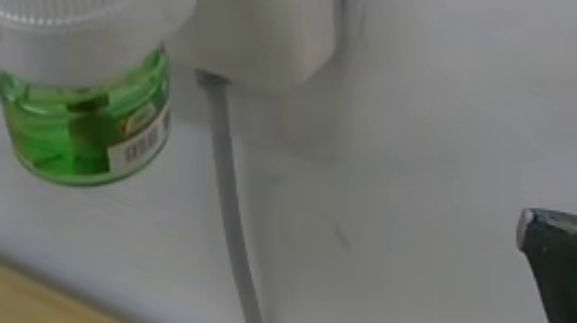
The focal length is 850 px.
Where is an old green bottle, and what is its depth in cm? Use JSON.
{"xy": [83, 124], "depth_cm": 19.9}
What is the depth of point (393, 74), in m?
0.248
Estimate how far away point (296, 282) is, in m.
0.335
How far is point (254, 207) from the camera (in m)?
0.323
